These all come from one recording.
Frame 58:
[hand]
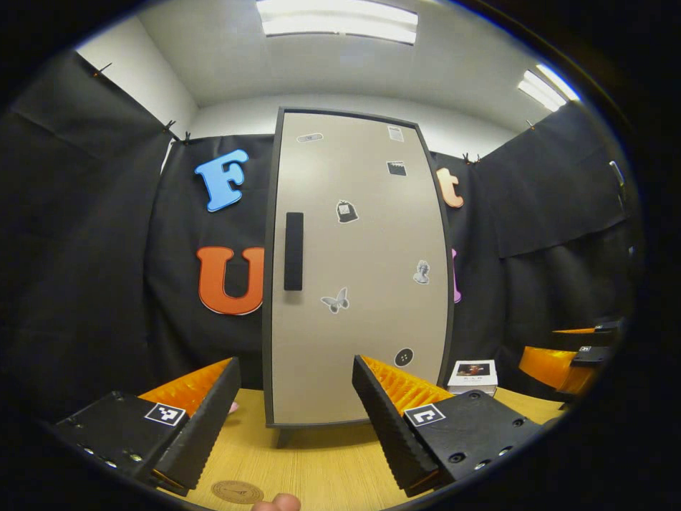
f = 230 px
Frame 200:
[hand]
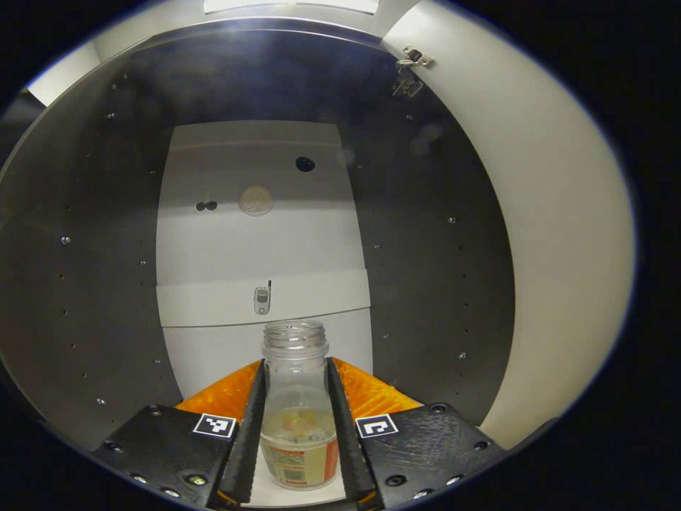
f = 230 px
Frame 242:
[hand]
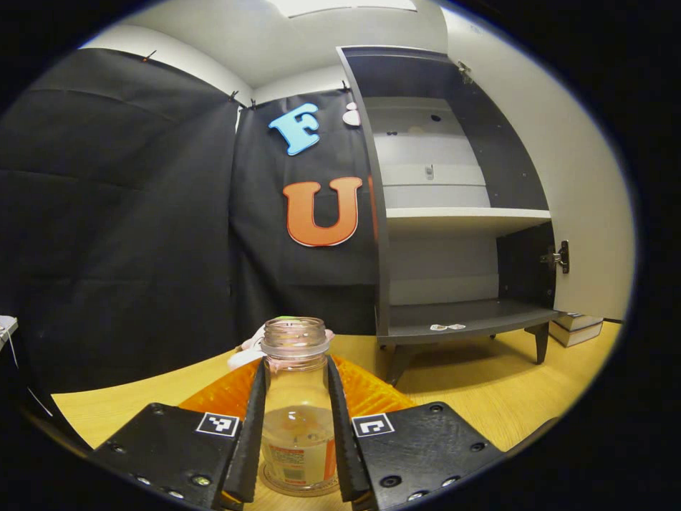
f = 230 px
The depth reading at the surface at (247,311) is 0.818 meters.
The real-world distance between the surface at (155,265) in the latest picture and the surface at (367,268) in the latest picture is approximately 0.707 meters.
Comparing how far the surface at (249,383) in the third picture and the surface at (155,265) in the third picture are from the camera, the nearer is the surface at (249,383) in the third picture.
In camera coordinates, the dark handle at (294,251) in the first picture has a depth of 0.361 meters.
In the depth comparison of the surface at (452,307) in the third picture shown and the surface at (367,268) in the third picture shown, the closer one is the surface at (452,307) in the third picture shown.
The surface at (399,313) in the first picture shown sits 0.397 meters from the camera.
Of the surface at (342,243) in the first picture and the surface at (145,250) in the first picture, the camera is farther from the surface at (145,250) in the first picture.
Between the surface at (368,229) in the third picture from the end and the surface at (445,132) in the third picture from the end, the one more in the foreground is the surface at (368,229) in the third picture from the end.
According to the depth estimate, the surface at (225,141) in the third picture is 0.798 meters from the camera.
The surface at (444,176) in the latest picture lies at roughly 0.559 meters from the camera.
